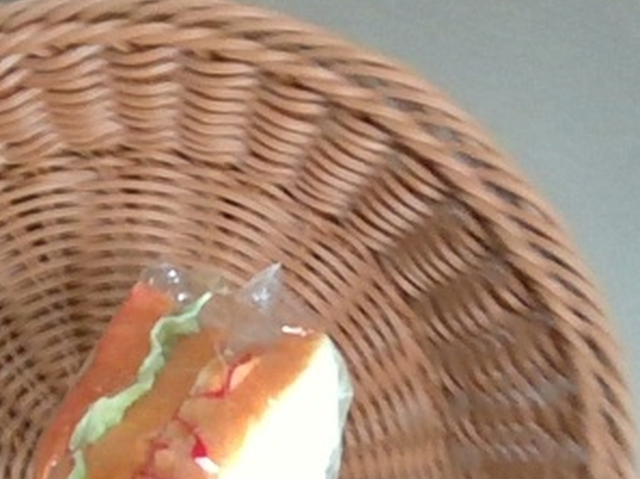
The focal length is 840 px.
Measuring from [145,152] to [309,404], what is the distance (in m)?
0.127

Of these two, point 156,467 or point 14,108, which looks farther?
point 14,108

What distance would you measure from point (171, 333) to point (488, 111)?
0.171m

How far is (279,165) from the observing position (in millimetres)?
260

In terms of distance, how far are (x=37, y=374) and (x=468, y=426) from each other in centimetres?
14.0

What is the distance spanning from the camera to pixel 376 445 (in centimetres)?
27.0

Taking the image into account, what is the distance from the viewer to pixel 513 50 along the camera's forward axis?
300 mm

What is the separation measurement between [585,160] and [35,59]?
18.9 cm

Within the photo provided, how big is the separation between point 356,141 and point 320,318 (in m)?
0.058

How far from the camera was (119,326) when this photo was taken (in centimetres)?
16.8

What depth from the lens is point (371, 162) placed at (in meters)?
0.247

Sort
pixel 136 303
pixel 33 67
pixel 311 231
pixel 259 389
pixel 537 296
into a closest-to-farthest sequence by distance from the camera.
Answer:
pixel 259 389 → pixel 136 303 → pixel 33 67 → pixel 537 296 → pixel 311 231

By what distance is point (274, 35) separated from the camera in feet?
0.739

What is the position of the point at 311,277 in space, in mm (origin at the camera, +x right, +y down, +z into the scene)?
(-3, 12, 266)

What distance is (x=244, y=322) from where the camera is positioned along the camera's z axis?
0.167 meters

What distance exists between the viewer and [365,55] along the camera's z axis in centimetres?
22.9

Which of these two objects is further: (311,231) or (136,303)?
(311,231)

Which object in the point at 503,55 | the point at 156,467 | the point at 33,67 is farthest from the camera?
the point at 503,55

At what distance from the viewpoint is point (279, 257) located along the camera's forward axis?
26.4 centimetres

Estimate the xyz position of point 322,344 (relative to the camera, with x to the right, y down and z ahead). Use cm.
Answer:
(0.0, 2.1, 16.8)

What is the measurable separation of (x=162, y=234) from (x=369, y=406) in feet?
0.281

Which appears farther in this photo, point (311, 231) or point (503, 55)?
point (503, 55)

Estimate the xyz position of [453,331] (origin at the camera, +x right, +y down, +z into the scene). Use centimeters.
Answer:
(4.1, 2.9, 27.1)
